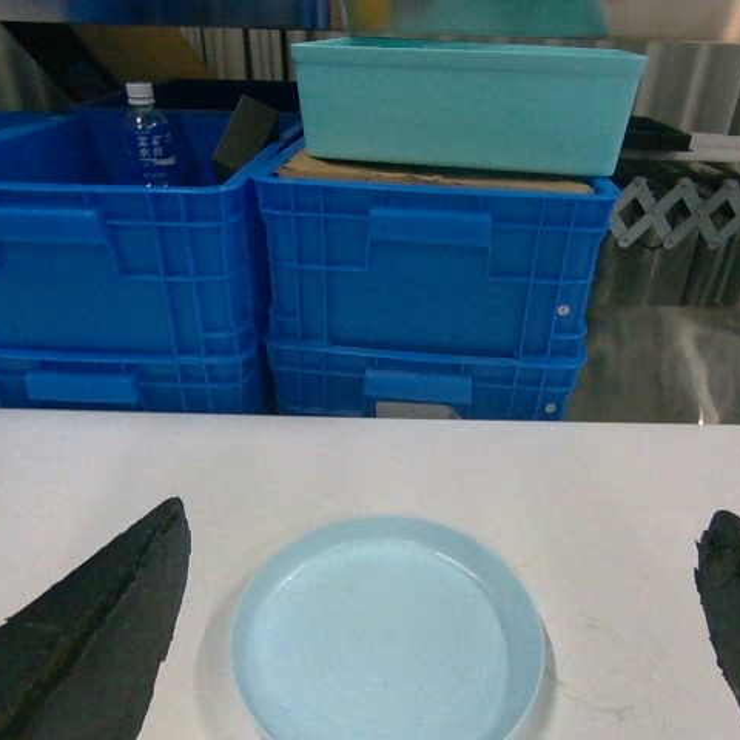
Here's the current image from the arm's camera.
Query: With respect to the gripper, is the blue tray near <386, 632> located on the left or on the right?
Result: left
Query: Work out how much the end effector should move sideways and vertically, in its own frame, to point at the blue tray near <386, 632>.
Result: left by 1.3 centimeters, down by 25.6 centimeters
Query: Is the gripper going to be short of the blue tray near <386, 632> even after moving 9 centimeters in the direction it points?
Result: yes
